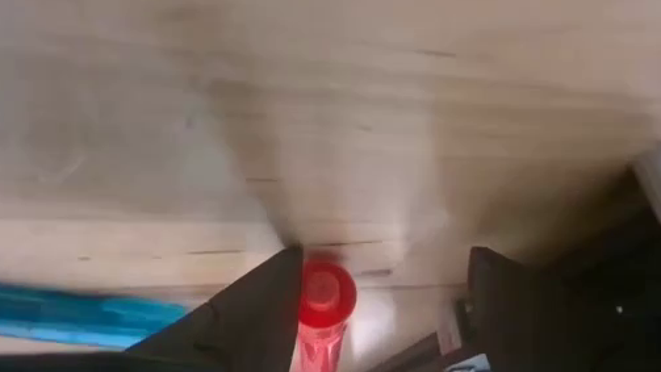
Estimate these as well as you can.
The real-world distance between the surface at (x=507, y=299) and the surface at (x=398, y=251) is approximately 3.9cm.
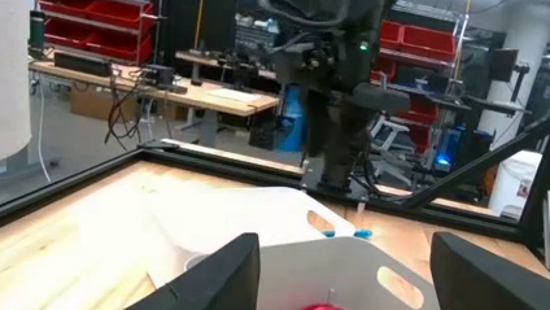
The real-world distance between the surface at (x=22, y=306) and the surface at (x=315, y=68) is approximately 34.6cm.
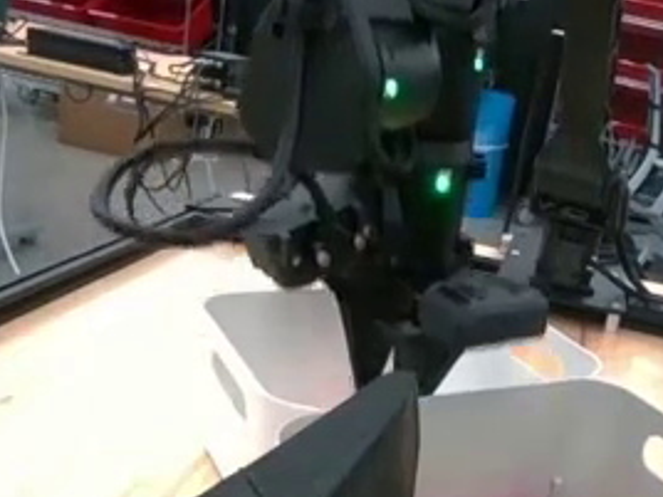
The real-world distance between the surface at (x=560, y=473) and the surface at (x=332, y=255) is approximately 17.1cm.
